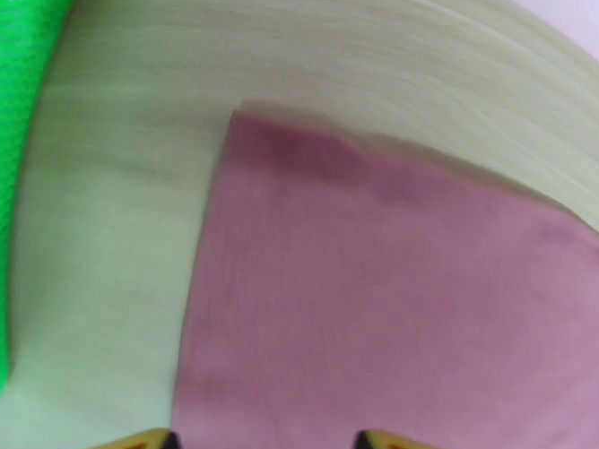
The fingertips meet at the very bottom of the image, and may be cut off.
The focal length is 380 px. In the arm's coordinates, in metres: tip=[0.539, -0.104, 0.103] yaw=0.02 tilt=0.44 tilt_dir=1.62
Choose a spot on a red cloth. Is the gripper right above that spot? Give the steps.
Red cloth: at (401, 323)
Going straight down, the gripper lands at: (270, 356)
Error right in the picture: about 0.063 m
Error up in the picture: about 0.016 m
Picture right, in the arm's axes = (cos(yaw), sin(yaw)) = (cos(0.02), sin(0.02)) = (1.000, 0.020)
Picture up, in the arm's axes = (-sin(yaw), cos(yaw)) = (-0.020, 1.000)
Move = error right * picture right + error up * picture up = 0.063 * (1.000, 0.020) + 0.016 * (-0.020, 1.000) = (0.063, 0.017) m
Target = tip + move = (0.539, -0.104) + (0.063, 0.017) = (0.602, -0.087) m
Length of the move = sqrt(0.063^2 + 0.017^2) = 0.065 m
Lined up (within 0.02 m)? 0.065 >= 0.02, so no
